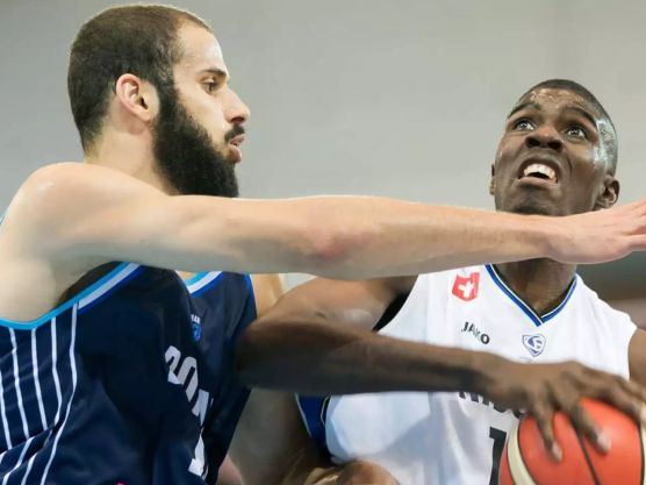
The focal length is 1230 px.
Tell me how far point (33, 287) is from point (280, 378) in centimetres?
70

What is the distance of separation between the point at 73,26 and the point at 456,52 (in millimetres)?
2845

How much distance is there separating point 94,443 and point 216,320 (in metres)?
0.58

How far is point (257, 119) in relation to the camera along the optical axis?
8.85 m

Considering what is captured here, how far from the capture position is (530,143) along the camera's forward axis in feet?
12.8

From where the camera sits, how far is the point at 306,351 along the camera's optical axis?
321 centimetres

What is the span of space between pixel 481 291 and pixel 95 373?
139cm

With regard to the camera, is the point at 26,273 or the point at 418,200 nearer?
the point at 26,273

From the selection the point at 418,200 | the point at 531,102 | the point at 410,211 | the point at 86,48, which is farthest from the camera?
the point at 418,200

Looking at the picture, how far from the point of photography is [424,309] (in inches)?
148

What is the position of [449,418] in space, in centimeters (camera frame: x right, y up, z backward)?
(38, -53, -368)

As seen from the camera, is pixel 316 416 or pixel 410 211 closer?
pixel 410 211

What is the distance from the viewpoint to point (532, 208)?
3.80m

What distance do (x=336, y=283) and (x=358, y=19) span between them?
5583mm

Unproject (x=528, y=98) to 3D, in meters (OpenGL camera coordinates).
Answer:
(0.68, 0.48, -4.05)

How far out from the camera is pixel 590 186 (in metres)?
3.94

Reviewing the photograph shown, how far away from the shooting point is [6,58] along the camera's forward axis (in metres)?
9.19

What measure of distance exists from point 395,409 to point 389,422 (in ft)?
0.14

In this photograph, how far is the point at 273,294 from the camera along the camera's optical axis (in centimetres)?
380

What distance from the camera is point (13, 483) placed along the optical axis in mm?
2955

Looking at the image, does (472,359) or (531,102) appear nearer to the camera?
(472,359)

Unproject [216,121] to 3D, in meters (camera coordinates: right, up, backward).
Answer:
(-0.28, 0.32, -3.28)

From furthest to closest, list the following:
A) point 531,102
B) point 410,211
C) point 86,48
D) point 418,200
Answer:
point 418,200 > point 531,102 > point 86,48 > point 410,211
